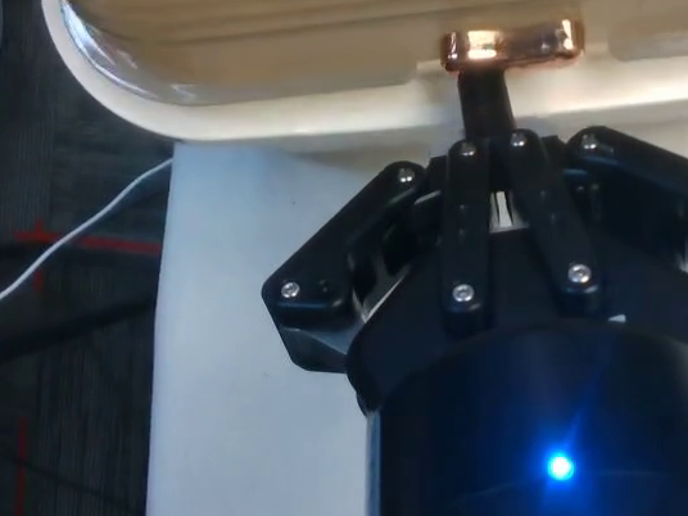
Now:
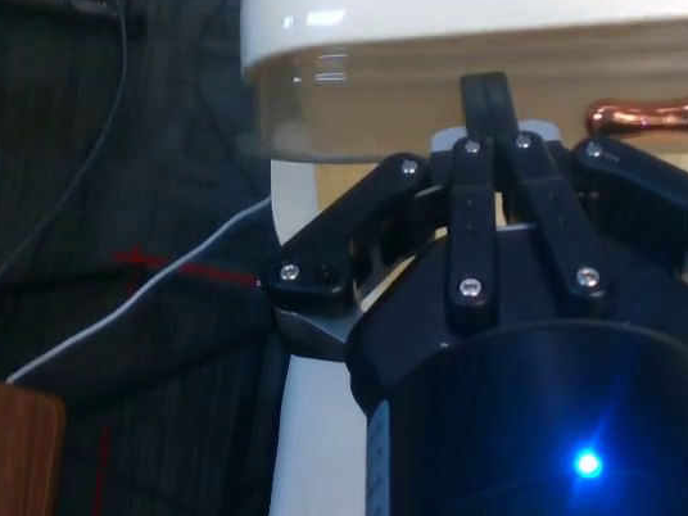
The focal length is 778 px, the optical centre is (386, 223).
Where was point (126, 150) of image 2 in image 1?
[18, 117]
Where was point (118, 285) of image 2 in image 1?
[22, 264]
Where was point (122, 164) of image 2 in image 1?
[15, 133]
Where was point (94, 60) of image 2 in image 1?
out of view
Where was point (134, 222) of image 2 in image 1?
[33, 195]
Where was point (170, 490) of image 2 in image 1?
[97, 478]
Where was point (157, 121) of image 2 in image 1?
[49, 83]
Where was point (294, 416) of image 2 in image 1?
[170, 344]
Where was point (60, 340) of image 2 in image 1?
out of view
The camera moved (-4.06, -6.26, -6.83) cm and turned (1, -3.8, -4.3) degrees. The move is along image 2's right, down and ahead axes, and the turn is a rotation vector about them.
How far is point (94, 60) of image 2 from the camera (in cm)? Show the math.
In image 1: out of view, so can't triangulate
Estimated depth: about 144.0 cm
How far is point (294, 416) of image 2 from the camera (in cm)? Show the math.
In image 1: (170, 344)
Lens distortion: small
With the camera's turn undone = (170, 344) rotated by (-1, 3.8, 4.3) degrees = (215, 341)
Parallax in x = 215 - 294 = -79 px
Pixels from centre = 215 - 386 = -171 px
Depth = (focal length * move right - pixels from centre * move ahead) / parallax = (778 * (-4.06) - (-171) * (-6.83)) / (-79) = (-3158.68 - 1167.93) / (-79) = -4326.61 / (-79) = 54.8 cm
